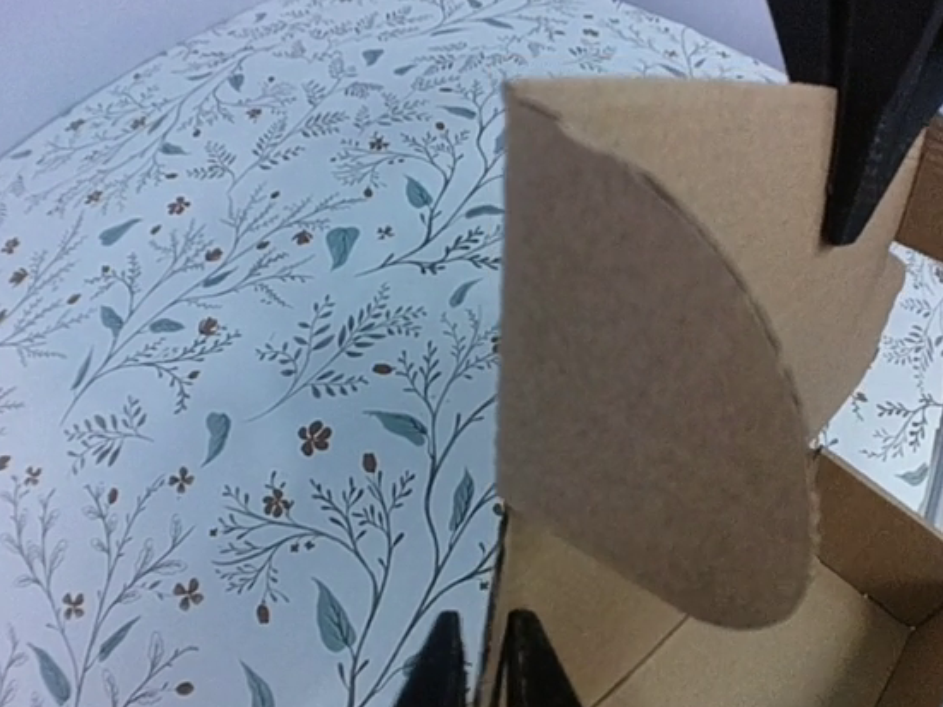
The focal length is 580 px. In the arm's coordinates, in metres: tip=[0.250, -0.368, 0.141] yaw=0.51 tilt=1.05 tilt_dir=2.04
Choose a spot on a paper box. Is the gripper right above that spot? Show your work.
Paper box: pixel (652, 319)
Spot straight below the gripper: (464, 670)
Error right in the picture ≈ 0.011 m
Error up in the picture ≈ 0.021 m
Picture right, in the arm's axes = (cos(yaw), sin(yaw)) = (cos(0.51), sin(0.51)) = (0.873, 0.488)
Picture up, in the arm's axes = (-sin(yaw), cos(yaw)) = (-0.488, 0.873)
Move = error right × picture right + error up × picture up = 0.011 × (0.873, 0.488) + 0.021 × (-0.488, 0.873) = (-0.001, 0.024) m
New position = tip + move = (0.250, -0.368) + (-0.001, 0.024) = (0.249, -0.344) m
Distance to move = √((-0.001)² + 0.024²) = 0.024 m
Lined up (within 0.02 m)? 0.024 ≥ 0.02, so no
